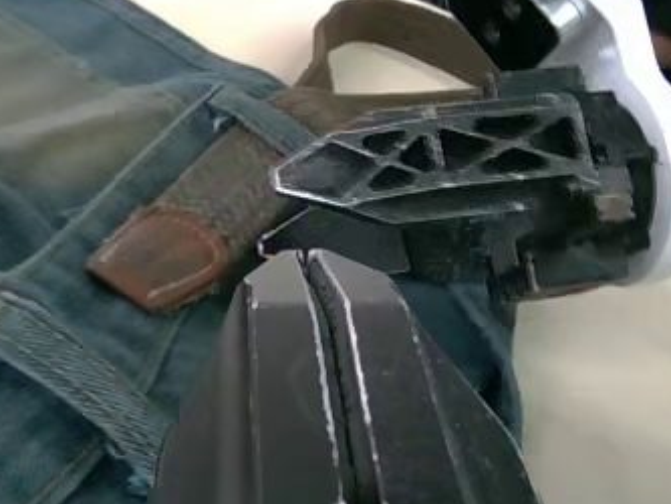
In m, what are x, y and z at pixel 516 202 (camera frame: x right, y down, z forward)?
(0.046, -0.013, 0.208)

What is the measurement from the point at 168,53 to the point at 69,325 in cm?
23.3

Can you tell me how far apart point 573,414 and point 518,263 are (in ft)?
0.199

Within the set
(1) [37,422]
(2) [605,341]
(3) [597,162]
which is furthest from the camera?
(2) [605,341]

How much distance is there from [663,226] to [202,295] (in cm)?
12.9

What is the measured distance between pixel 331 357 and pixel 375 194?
0.119 metres

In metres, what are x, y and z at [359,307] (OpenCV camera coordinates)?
(0.002, 0.005, 0.077)

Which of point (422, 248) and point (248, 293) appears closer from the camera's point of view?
point (248, 293)

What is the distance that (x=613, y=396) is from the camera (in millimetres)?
279

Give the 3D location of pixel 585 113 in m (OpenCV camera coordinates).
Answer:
(0.067, -0.038, 0.222)

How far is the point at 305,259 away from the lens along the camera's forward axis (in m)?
0.090

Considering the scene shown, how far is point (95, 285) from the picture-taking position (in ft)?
0.700

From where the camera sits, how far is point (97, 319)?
20.4 cm

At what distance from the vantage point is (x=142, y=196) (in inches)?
9.66

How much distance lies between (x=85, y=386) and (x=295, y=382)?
12.5cm

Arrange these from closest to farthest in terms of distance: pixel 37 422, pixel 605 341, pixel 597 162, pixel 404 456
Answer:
pixel 404 456 < pixel 37 422 < pixel 597 162 < pixel 605 341

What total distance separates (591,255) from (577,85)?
48 millimetres

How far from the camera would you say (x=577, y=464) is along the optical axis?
0.801 ft

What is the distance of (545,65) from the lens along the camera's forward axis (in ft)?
0.830

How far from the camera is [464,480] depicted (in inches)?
2.50

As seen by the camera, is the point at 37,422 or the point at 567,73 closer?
the point at 37,422

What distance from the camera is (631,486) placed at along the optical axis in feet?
0.811

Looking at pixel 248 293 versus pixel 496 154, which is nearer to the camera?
pixel 248 293
